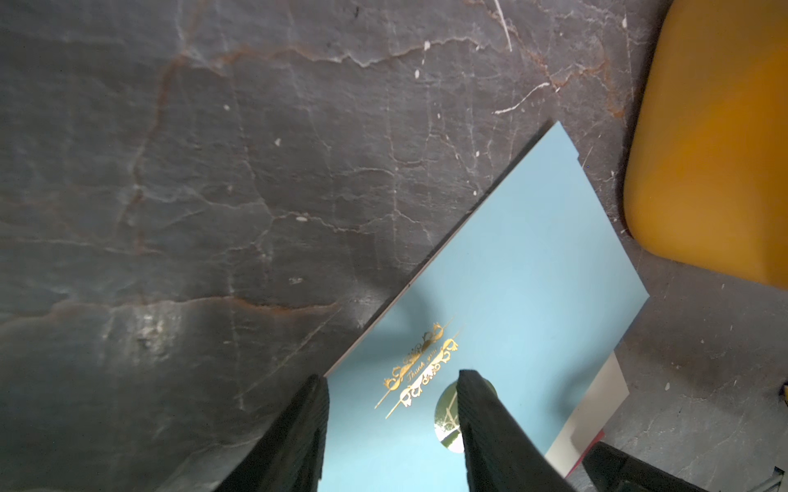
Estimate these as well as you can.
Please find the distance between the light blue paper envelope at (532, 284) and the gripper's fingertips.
3.3 inches
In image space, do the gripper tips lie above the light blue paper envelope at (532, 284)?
no
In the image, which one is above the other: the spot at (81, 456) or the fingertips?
the fingertips
